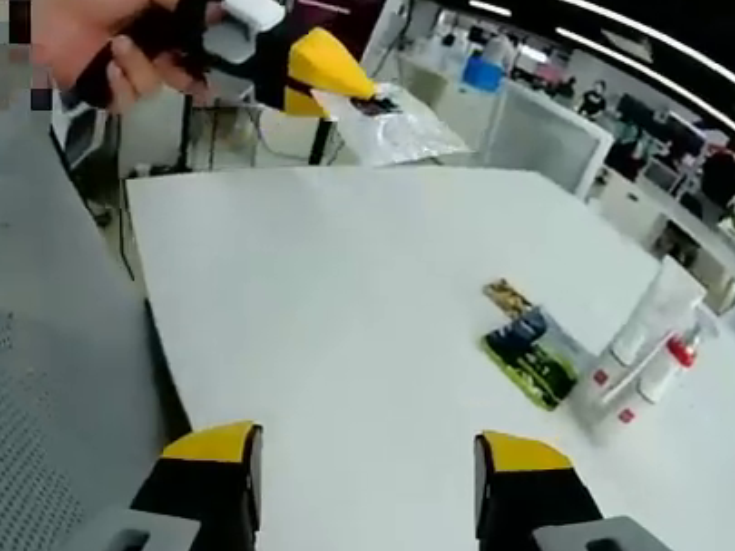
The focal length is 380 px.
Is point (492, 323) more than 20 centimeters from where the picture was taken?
yep
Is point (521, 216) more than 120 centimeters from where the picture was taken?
nope
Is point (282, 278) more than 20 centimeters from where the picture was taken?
yep
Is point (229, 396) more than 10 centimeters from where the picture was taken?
yep
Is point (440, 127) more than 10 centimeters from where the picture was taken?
yep
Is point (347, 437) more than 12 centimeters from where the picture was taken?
yep
